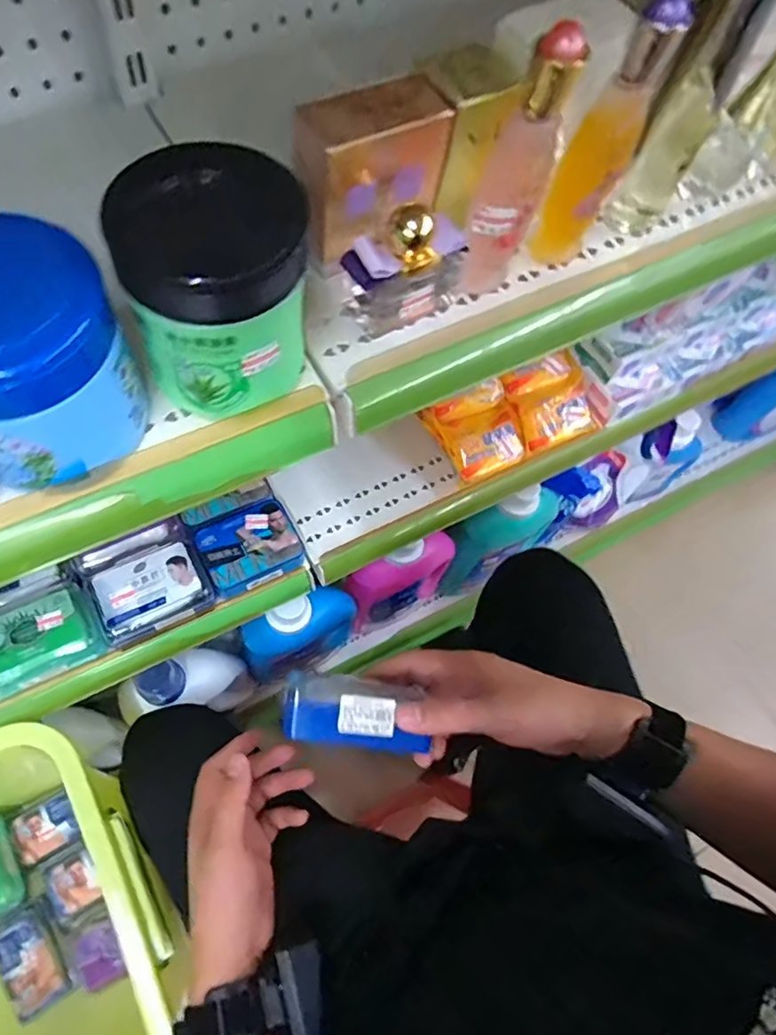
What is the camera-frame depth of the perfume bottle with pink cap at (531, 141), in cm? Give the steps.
Opposite edges: (577, 22), (469, 295)
Physical span parallel to the image plane ≈ 16.6 cm
Apparent span = √((577 − 469)² + (295 − 22)²) = 294 px
Focal length ≈ 550 px
Depth = focal length × physical span / apparent span = 550 × 16.6 / 294 = 31.1 cm
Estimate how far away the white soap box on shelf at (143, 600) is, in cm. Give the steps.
Opposite edges: (103, 628), (207, 580)
Physical span parallel to the image plane ≈ 11.5 cm
Apparent span = √((207 − 103)² + (628 − 580)²) = 115 px
Depth = focal length × physical span / apparent span = 550 × 11.5 / 115 = 55.0 cm
